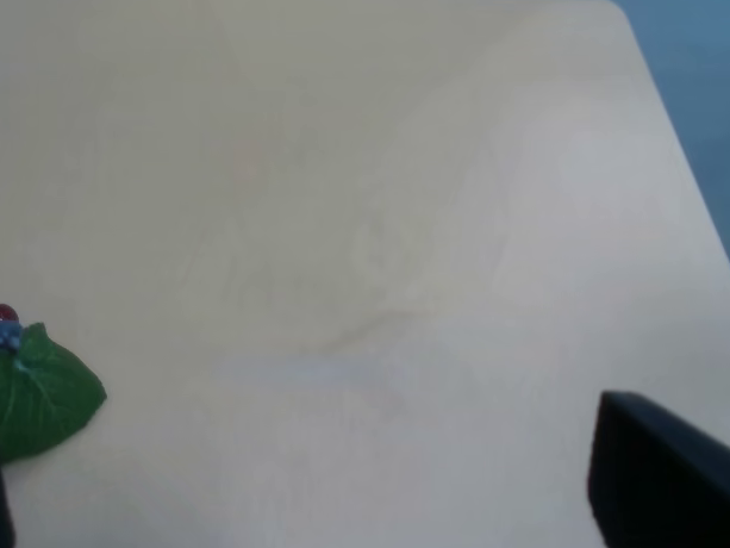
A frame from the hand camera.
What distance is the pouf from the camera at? not found
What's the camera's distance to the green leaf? about 0.353 metres
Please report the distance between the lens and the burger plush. burger plush not visible
